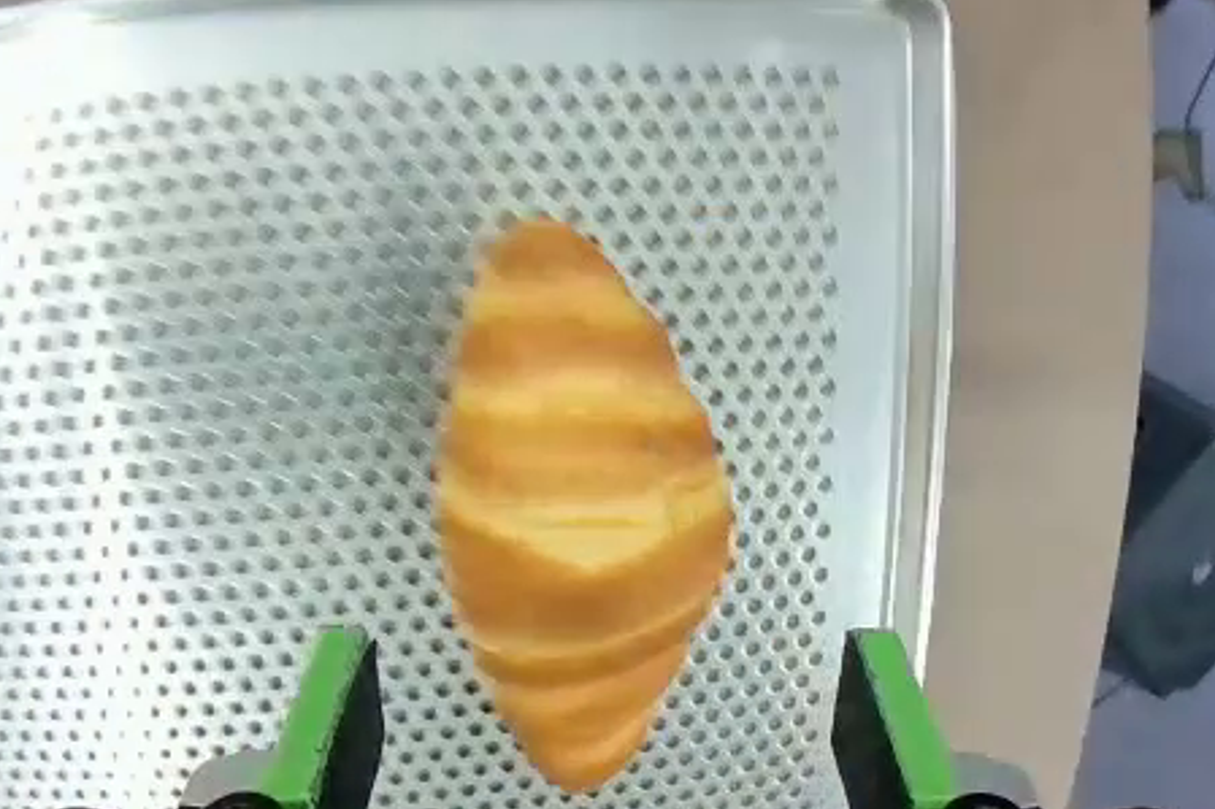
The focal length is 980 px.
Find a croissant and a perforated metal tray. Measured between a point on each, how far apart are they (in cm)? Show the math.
Croissant: pixel (583, 493), depth ≈ 20.4 cm
Perforated metal tray: pixel (101, 266), depth ≈ 21.6 cm
Offset in the image plane ≈ 12.9 cm
Depth offset = 21.6 - 20.4 = 1.2 cm
Total distance = √(offset in the image plane² + depth offset²) = √(12.9² + 1.2²) = 13.0 cm
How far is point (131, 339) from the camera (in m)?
0.222
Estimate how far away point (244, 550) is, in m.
0.238
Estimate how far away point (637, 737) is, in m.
0.237
